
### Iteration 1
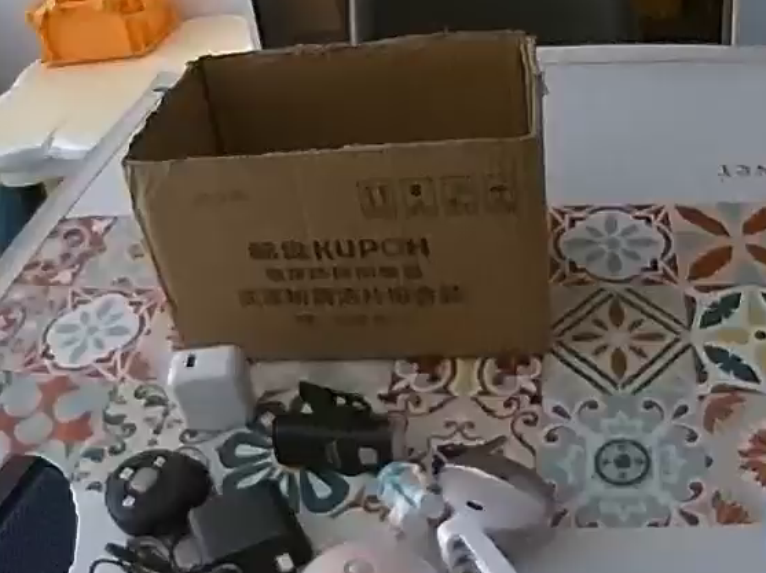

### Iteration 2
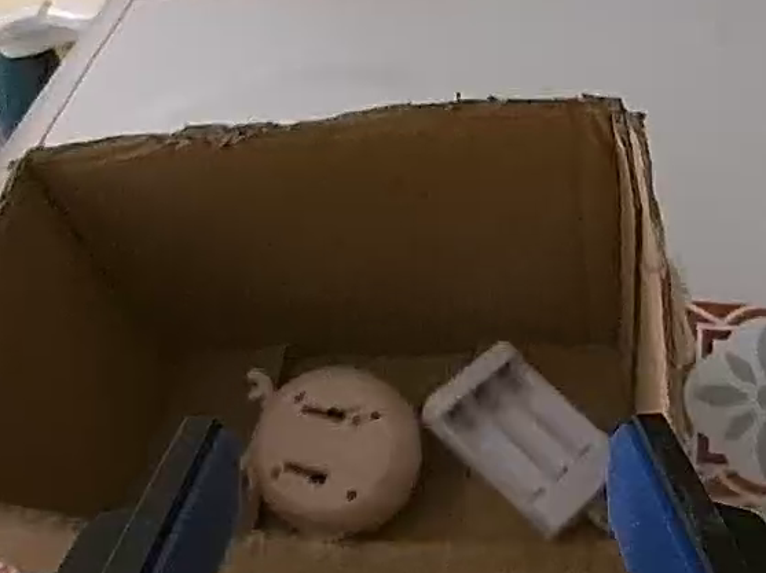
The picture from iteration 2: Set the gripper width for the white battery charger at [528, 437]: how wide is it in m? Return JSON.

{"result_m": 0.049}

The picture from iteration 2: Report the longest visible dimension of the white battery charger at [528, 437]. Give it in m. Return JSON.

{"result_m": 0.079}

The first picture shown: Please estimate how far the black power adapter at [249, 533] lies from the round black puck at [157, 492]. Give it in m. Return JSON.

{"result_m": 0.065}

